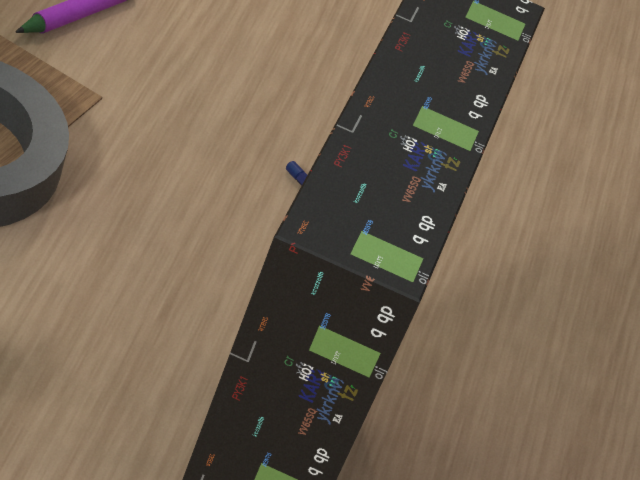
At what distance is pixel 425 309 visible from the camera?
1015mm

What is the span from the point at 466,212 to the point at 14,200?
27.9cm

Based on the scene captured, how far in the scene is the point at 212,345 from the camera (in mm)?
951

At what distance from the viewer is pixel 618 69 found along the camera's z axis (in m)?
1.232

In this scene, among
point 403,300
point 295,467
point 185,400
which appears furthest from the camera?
point 185,400

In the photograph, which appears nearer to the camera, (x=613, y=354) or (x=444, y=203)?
(x=444, y=203)

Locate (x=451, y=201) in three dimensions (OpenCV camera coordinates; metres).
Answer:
(0.048, -0.014, 0.660)

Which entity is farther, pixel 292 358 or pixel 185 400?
pixel 185 400

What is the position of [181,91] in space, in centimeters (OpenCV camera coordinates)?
(-8.3, -8.9, 108.7)

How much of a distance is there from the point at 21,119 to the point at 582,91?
0.393m

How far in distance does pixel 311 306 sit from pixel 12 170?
369 mm

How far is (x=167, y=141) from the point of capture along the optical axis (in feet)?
3.453

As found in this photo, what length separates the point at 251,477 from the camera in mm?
701

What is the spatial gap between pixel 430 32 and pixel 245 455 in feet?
0.604

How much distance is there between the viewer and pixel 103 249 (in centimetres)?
97.7

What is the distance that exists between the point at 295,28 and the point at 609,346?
29.5 centimetres

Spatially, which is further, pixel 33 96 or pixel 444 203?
pixel 33 96

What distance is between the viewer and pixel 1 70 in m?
1.016

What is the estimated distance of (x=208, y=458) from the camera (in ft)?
2.303

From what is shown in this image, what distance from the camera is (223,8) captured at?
1156 mm

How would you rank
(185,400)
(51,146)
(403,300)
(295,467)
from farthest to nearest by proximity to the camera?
(51,146) → (185,400) → (295,467) → (403,300)

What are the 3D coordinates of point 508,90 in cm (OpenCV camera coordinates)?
(7.4, -5.9, 71.7)

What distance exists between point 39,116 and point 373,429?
0.828 feet
